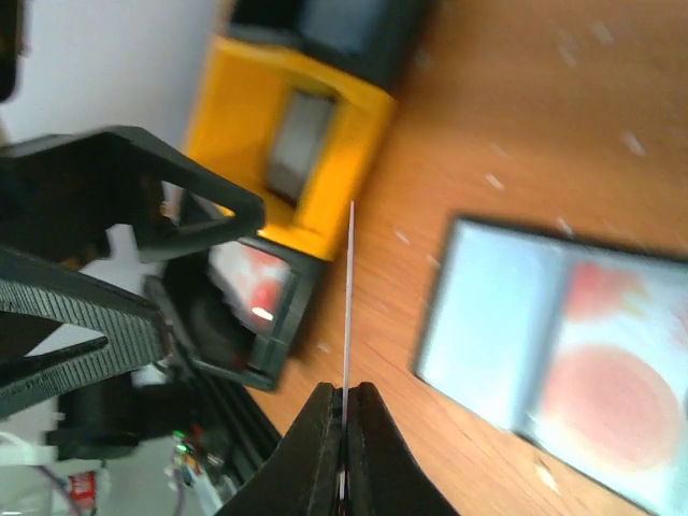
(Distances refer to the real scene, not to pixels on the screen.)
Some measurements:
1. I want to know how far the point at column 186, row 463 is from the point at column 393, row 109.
18.2 inches
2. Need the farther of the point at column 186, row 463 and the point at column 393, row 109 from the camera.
the point at column 186, row 463
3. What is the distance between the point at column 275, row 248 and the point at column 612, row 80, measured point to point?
8.8 inches
